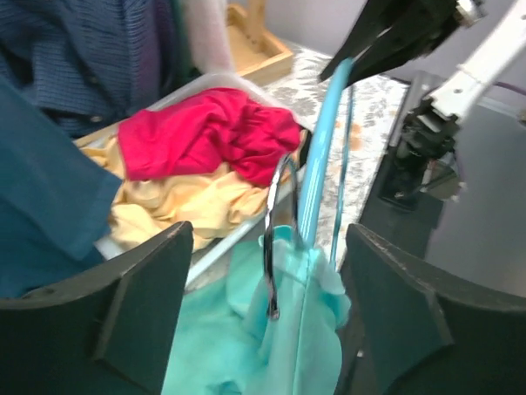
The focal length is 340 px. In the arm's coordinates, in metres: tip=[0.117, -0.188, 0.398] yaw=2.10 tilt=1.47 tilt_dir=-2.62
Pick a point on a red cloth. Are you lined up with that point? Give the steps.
Red cloth: at (218, 126)
Going straight down, the gripper lands at: (250, 356)
Gap right in the image ~ -0.057 m
Gap up in the image ~ 0.257 m
Image right, in the arm's axes = (cos(yaw), sin(yaw)) = (cos(2.10), sin(2.10)) = (-0.505, 0.863)
Image up, in the arm's axes = (-sin(yaw), cos(yaw)) = (-0.863, -0.505)
Move = gap right * image right + gap up * image up = -0.057 * (-0.505, 0.863) + 0.257 * (-0.863, -0.505) = (-0.193, -0.179) m
New position = tip + move = (0.117, -0.188) + (-0.193, -0.179) = (-0.076, -0.367) m
Length of the move = sqrt((-0.193)**2 + (-0.179)**2) = 0.263 m
Lined up (within 0.02 m)? 0.263 >= 0.02, so no
